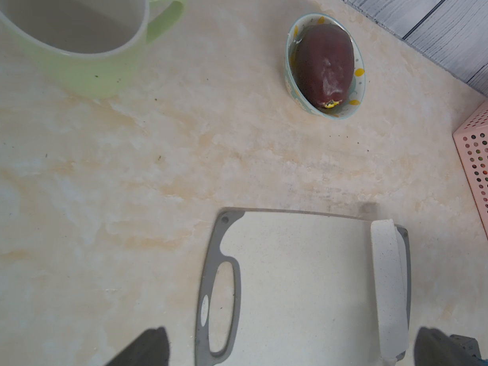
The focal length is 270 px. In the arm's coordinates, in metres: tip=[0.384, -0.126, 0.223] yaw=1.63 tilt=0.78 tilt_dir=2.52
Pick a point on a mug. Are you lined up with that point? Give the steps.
Mug: at (87, 73)
Spot straight below the gripper: (174, 254)
Gap right in the picture ≈ -0.075 m
Gap up in the picture ≈ 0.128 m
Picture right, in the arm's axes = (cos(yaw), sin(yaw)) = (cos(1.63), sin(1.63)) = (-0.059, 0.998)
Picture up, in the arm's axes = (-sin(yaw), cos(yaw)) = (-0.998, -0.059)
Move = gap right × picture right + gap up × picture up = -0.075 × (-0.059, 0.998) + 0.128 × (-0.998, -0.059) = (-0.123, -0.082) m
New position = tip + move = (0.384, -0.126) + (-0.123, -0.082) = (0.261, -0.208) m
Distance to move = √((-0.123)² + (-0.082)²) = 0.148 m
Lined up (within 0.02 m)? 0.148 ≥ 0.02, so no
